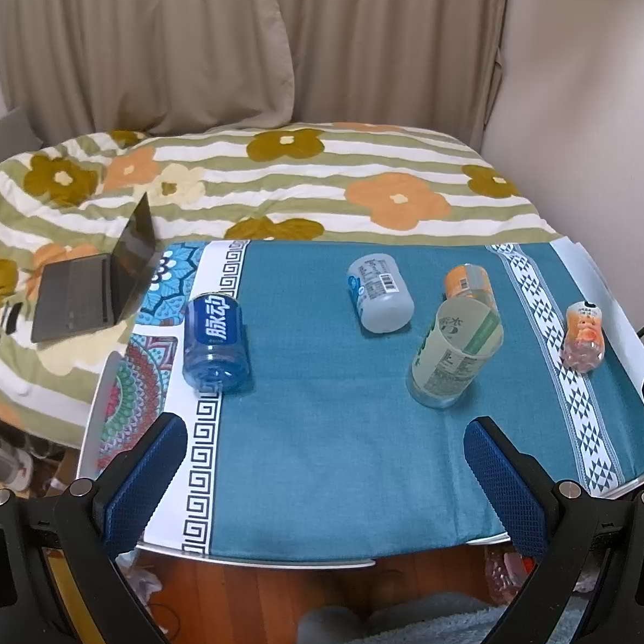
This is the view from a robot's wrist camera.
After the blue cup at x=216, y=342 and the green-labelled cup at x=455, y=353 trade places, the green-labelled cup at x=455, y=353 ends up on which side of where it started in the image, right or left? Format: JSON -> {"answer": "left"}
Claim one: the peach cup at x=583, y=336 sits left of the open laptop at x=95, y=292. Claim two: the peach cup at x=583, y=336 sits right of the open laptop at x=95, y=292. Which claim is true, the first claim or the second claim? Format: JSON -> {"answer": "the second claim"}
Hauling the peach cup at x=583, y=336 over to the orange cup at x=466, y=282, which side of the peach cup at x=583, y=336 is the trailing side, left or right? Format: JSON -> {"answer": "right"}
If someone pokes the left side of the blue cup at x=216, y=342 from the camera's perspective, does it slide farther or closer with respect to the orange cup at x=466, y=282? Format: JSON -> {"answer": "closer"}
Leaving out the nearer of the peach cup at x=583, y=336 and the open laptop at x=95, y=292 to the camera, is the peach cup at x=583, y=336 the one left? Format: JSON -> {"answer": "no"}
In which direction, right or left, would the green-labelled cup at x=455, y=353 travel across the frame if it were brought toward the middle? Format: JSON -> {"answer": "left"}
